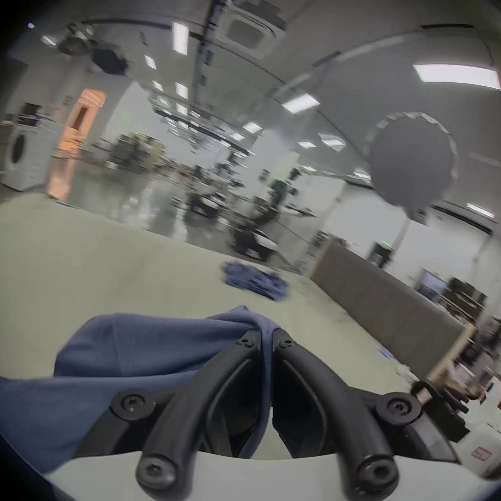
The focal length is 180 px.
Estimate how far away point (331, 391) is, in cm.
5.4
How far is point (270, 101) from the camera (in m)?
5.331
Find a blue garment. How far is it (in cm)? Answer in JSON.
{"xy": [240, 275], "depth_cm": 79.4}
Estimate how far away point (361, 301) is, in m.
1.011
